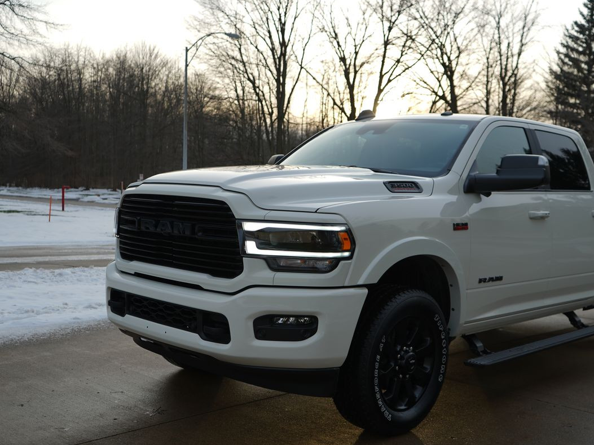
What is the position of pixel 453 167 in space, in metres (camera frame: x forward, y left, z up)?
(4.53, -1.04, 0.37)

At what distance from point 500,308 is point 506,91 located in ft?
125

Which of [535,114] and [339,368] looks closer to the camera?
[339,368]

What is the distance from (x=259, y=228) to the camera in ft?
11.6

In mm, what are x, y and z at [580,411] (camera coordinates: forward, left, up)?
(4595, -1917, -1278)

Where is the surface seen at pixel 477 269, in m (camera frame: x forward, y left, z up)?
(4.49, -1.19, -0.31)

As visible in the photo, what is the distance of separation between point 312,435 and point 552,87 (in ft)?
153

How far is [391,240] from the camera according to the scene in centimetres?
380

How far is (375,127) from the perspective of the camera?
5405 mm

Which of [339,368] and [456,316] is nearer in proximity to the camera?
[339,368]

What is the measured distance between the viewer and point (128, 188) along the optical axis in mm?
4436

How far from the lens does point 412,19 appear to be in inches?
1622

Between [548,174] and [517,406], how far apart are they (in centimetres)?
161

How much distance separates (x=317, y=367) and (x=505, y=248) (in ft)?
6.17

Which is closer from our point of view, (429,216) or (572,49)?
(429,216)

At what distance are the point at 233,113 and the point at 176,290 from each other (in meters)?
45.6

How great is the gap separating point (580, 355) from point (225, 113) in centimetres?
4432

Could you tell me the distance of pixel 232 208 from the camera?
3606 mm

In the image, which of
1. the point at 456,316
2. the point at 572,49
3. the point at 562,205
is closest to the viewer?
the point at 456,316

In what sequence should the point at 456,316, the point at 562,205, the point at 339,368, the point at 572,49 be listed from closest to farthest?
the point at 339,368 < the point at 456,316 < the point at 562,205 < the point at 572,49

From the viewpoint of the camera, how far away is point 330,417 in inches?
176

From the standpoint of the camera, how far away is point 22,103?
92.5 feet

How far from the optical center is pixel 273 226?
352 cm
